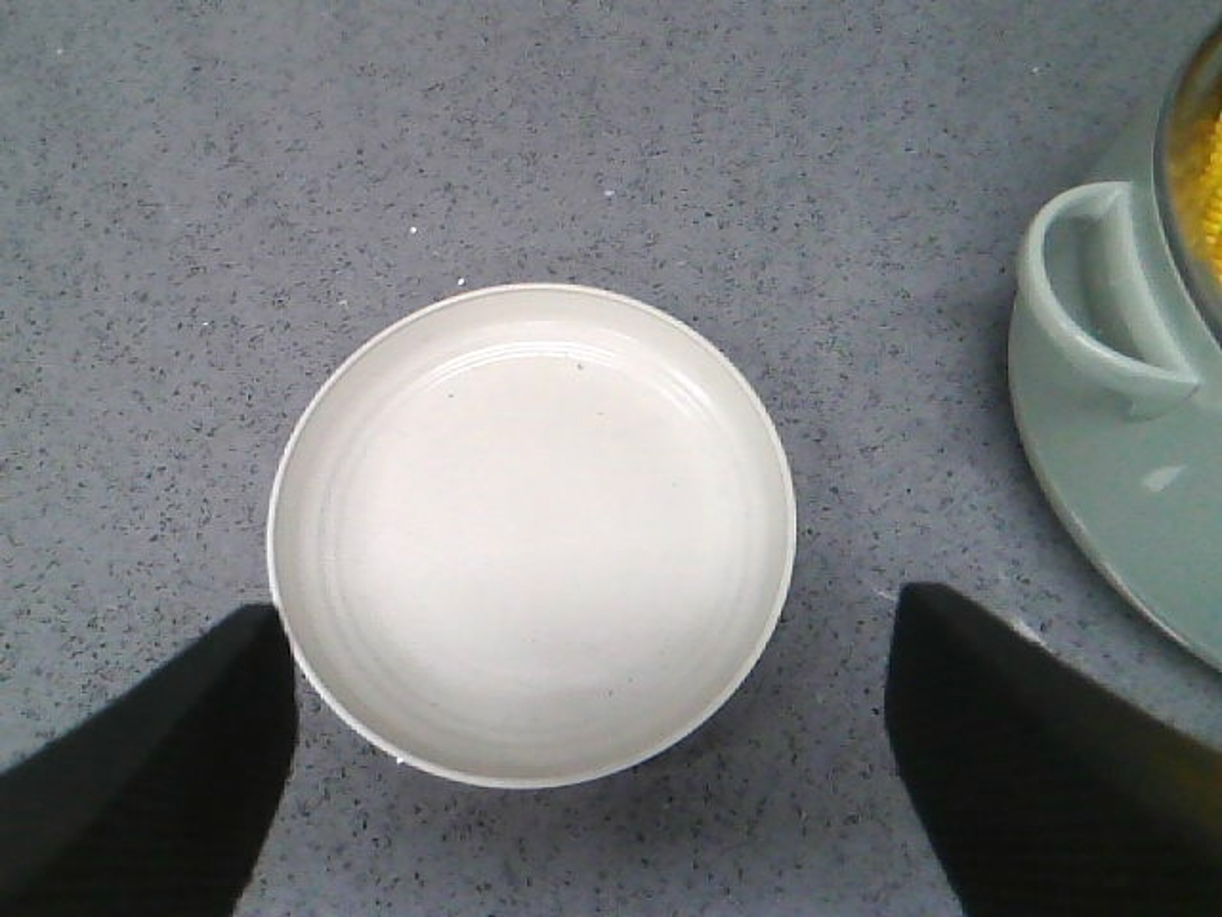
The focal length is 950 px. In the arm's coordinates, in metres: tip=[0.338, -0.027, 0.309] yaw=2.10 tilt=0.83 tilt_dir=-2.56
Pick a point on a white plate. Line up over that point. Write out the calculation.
White plate: at (531, 516)
Spot straight below the gripper: (605, 801)
Gap right in the picture ~ -0.027 m
Gap up in the picture ~ 0.102 m
Picture right, in the arm's axes = (cos(yaw), sin(yaw)) = (cos(2.10), sin(2.10)) = (-0.505, 0.863)
Picture up, in the arm's axes = (-sin(yaw), cos(yaw)) = (-0.863, -0.505)
Move = gap right * picture right + gap up * picture up = -0.027 * (-0.505, 0.863) + 0.102 * (-0.863, -0.505) = (-0.074, -0.075) m
Goal = tip + move = (0.338, -0.027) + (-0.074, -0.075) = (0.264, -0.102) m
Length of the move = sqrt((-0.074)**2 + (-0.075)**2) = 0.105 m
Already lined up (within 0.02 m)? 0.105 >= 0.02, so no
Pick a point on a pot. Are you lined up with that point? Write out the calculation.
Pot: at (1117, 306)
Spot straight below the gripper: (605, 801)
Gap right in the picture ~ 0.156 m
Gap up in the picture ~ 0.131 m
Picture right, in the arm's axes = (cos(yaw), sin(yaw)) = (cos(2.10), sin(2.10)) = (-0.505, 0.863)
Picture up, in the arm's axes = (-sin(yaw), cos(yaw)) = (-0.863, -0.505)
Move = gap right * picture right + gap up * picture up = 0.156 * (-0.505, 0.863) + 0.131 * (-0.863, -0.505) = (-0.192, 0.068) m
Goal = tip + move = (0.338, -0.027) + (-0.192, 0.068) = (0.146, 0.041) m
Length of the move = sqrt((-0.192)**2 + 0.068**2) = 0.204 m
Lined up (within 0.02 m)? 0.204 >= 0.02, so no
